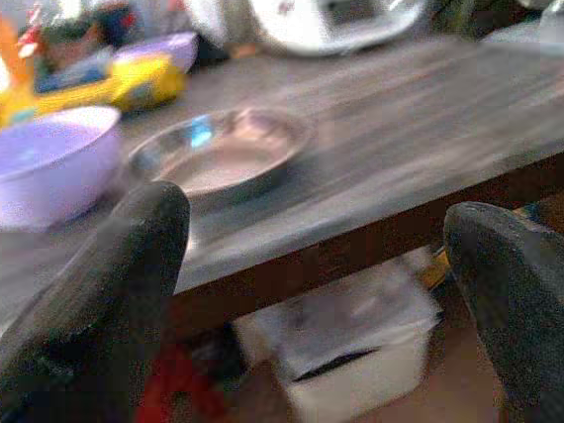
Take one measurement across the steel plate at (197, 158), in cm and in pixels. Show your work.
Actual span ≈ 15.2 cm
Edge pixels: (125, 168), (305, 145)
Span in pixels = √((305 − 125)² + (168 − 145)²) = 181 px
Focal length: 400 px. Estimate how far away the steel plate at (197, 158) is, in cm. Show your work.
Depth = focal length × actual span ÷ span in pixels = 400 × 15.2 ÷ 181 = 33.6 cm
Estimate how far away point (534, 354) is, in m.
0.07
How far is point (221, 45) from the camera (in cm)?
76.8
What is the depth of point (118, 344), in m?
0.06
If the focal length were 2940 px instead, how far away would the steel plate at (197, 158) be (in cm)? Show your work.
Depth = focal length × actual span ÷ span in pixels = 2940 × 15.2 ÷ 181 = 246.9 cm
